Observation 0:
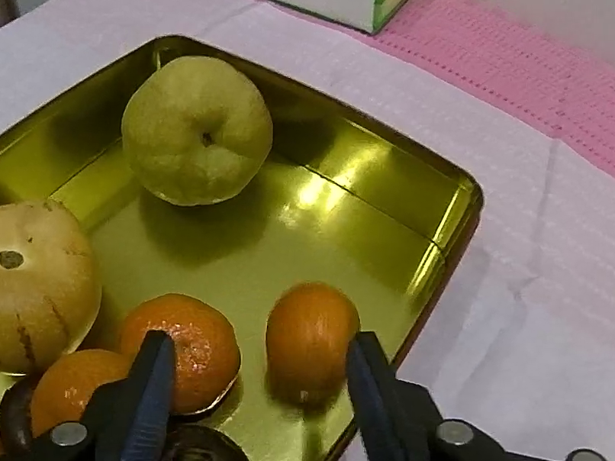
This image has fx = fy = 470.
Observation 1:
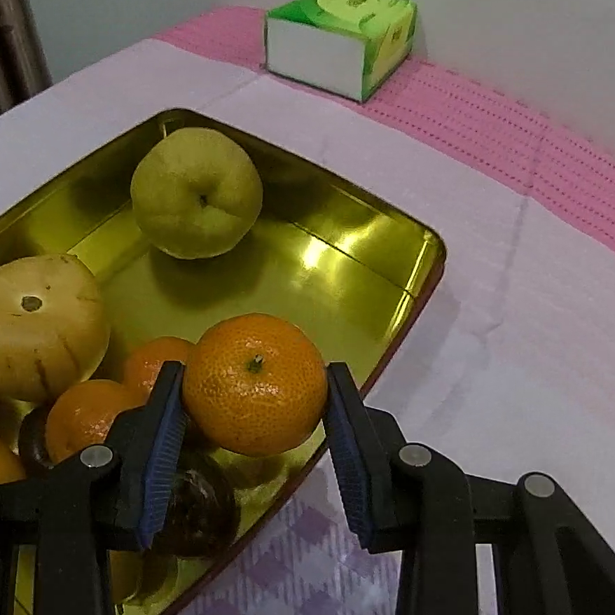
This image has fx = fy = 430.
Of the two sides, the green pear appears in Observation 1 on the left.
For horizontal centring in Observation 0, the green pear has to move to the right.
